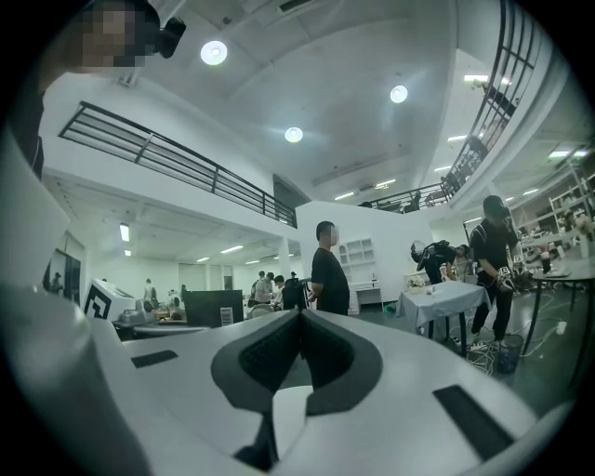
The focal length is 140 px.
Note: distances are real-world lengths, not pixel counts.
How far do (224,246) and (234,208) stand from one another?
96.49 inches

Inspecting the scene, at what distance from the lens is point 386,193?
836.3cm

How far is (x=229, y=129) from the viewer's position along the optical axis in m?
3.838

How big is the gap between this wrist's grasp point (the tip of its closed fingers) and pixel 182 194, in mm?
3175

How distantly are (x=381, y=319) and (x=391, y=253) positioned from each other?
1.952 m

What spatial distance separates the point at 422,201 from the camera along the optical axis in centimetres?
521.3

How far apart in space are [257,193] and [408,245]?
494.8cm

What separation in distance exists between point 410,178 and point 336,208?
7.348 m

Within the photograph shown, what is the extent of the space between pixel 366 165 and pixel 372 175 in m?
1.124

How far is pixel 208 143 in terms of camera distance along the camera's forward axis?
3073 millimetres

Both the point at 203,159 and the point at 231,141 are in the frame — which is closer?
the point at 203,159

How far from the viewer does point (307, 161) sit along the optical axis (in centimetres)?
613.7

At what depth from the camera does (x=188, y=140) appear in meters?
2.527

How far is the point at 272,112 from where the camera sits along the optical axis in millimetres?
3754

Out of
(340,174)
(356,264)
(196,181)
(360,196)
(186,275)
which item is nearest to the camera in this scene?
(196,181)

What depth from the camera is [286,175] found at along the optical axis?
605.5 cm

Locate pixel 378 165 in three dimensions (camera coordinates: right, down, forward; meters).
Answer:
(4.490, -4.122, 6.705)

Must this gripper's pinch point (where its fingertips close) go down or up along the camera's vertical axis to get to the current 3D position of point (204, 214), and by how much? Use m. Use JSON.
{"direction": "up", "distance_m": 0.573}

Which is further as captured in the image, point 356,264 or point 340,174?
point 340,174

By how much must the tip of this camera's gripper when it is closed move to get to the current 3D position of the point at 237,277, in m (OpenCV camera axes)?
(-3.625, 2.210, 7.756)

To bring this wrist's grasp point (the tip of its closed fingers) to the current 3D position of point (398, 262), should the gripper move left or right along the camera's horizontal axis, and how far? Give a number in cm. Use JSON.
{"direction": "right", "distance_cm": 296.6}

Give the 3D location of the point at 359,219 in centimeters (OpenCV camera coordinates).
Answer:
(195.4, -63.5, 428.0)

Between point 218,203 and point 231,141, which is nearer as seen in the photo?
point 218,203

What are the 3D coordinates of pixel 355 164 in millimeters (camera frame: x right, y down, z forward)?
(3023, -4001, 6616)

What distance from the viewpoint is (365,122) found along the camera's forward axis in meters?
4.342

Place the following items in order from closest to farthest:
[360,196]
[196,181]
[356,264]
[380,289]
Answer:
[196,181] → [380,289] → [356,264] → [360,196]

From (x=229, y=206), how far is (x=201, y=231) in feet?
4.387
